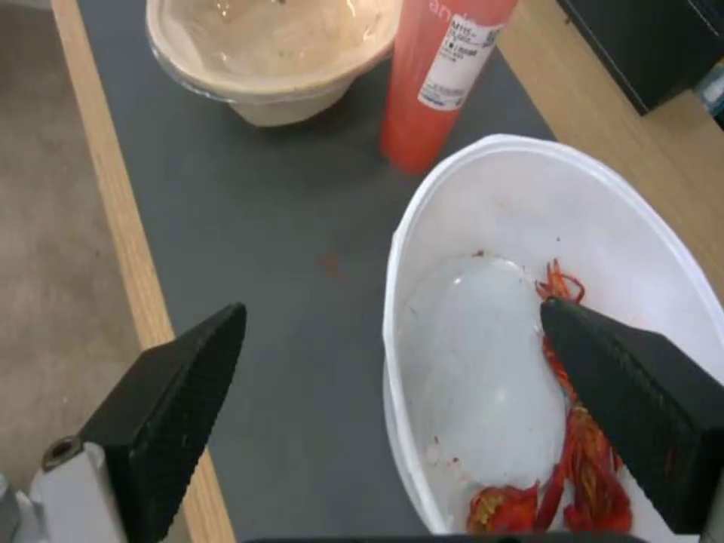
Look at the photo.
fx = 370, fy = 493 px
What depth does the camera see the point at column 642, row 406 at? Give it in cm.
about 8.2 cm
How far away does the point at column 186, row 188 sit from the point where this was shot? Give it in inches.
about 11.4 in
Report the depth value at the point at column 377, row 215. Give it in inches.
about 12.5 in
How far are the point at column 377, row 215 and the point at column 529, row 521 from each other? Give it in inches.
about 8.0 in
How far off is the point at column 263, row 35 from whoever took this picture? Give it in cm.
about 33.3 cm
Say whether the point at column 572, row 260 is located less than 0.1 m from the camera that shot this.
no
